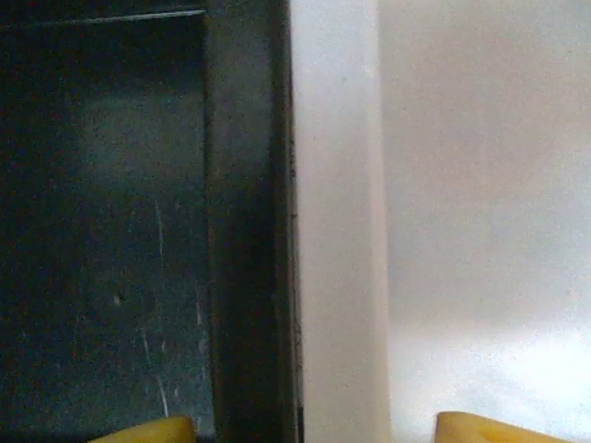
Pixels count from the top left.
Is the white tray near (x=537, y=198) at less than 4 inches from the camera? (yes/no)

No.

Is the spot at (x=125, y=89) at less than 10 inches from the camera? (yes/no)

Yes.

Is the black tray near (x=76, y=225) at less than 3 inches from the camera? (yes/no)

No.

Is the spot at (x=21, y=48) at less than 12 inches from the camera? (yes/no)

Yes.

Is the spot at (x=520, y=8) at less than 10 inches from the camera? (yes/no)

Yes.

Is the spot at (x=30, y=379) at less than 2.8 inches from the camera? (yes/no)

No.

